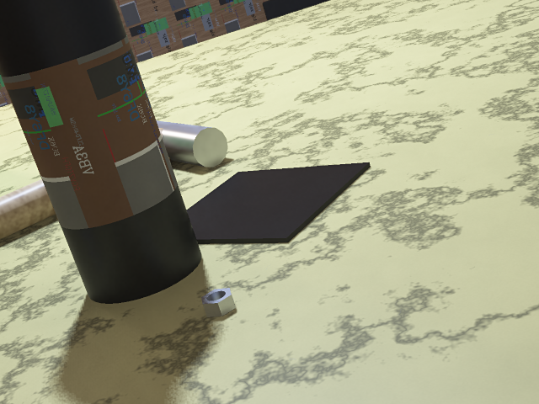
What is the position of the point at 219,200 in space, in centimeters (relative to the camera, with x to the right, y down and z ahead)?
(-2.9, -0.1, 50.4)

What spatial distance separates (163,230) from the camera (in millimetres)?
409

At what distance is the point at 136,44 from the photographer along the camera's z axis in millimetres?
2920

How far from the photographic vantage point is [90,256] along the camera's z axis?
40.8 centimetres

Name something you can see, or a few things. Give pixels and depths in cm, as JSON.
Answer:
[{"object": "tile", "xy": [269, 203], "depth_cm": 47.6}]

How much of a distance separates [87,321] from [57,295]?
0.05m

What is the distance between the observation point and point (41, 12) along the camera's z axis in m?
0.37

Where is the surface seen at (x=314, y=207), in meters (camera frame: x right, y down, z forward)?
(0.023, 0.003, 0.450)

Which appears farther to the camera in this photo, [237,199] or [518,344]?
[237,199]

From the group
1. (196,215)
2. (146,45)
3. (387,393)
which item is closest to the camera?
(387,393)

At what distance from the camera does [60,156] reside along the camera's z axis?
38.9cm

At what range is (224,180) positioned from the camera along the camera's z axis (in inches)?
21.55

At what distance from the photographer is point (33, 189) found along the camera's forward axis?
0.57 metres

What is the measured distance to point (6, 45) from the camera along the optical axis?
1.231ft

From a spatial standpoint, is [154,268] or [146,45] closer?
[154,268]

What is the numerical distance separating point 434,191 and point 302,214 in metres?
0.07

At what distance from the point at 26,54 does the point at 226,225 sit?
0.14 meters

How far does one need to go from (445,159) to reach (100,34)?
0.20m
